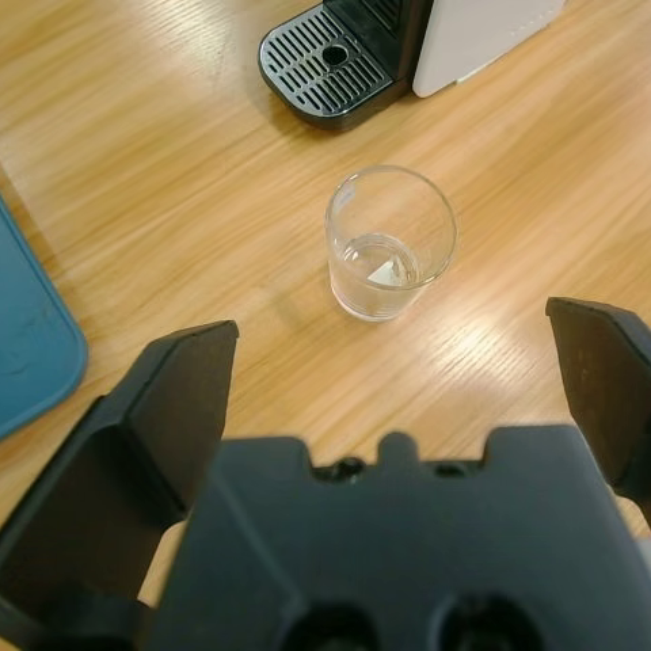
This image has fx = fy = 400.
[INFO] the perforated drip grate located at (315, 61) aperture needed: 8.2 cm.
[INFO] nearer item, the blue tray vs the perforated drip grate located at (315, 61): The blue tray.
